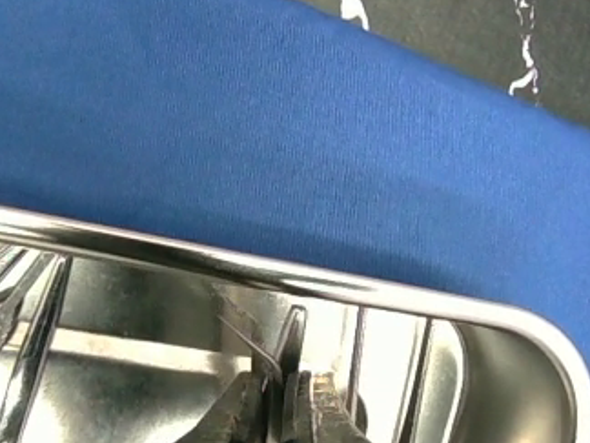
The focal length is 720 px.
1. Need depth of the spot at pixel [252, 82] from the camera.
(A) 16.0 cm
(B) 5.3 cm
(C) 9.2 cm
A
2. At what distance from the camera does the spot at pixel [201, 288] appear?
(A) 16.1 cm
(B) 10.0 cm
A
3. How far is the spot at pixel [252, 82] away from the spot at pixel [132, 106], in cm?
2.6 cm.
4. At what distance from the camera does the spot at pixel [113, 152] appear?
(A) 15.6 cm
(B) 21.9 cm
A
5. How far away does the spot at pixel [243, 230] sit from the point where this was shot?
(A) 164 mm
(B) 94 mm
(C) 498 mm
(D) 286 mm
A
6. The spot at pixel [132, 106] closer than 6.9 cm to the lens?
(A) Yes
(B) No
B
